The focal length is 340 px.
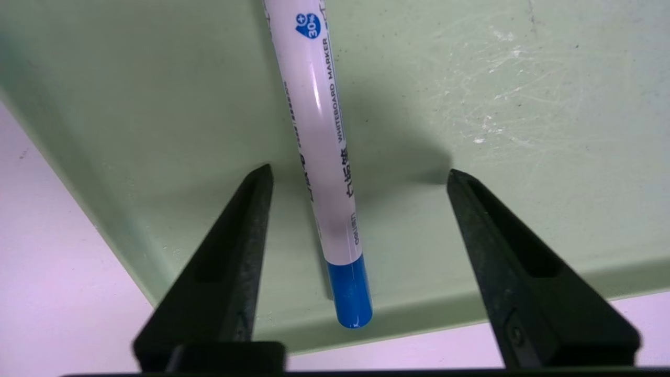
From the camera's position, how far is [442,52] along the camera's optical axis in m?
0.11

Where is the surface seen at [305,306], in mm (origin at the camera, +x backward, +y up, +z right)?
(-163, -56, -14)

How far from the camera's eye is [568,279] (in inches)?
3.05

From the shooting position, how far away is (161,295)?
0.494 feet

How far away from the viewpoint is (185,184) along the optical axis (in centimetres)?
12.8

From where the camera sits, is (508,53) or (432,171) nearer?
(508,53)

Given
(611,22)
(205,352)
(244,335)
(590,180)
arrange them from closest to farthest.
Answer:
(205,352), (244,335), (611,22), (590,180)

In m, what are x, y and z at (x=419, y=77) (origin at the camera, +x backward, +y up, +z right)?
(-0.112, 0.038, 0.028)

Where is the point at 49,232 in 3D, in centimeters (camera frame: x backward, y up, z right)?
(-14.0, -1.8, -12.0)

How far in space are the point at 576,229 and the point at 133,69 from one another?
18.3 centimetres

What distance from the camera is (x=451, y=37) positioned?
10.6 cm

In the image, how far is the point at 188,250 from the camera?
0.472 feet

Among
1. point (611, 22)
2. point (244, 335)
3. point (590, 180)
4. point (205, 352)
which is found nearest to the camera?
point (205, 352)

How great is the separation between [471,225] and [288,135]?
0.07 m

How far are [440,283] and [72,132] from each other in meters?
0.16

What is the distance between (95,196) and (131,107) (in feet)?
0.13

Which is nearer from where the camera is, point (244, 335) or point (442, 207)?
point (244, 335)

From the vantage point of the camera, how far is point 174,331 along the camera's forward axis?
0.07 m

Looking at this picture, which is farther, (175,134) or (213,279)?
(175,134)

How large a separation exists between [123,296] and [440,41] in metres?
0.17

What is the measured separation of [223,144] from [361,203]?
5.7 cm

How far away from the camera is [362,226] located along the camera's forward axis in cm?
14.1

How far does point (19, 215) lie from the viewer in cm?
13.6
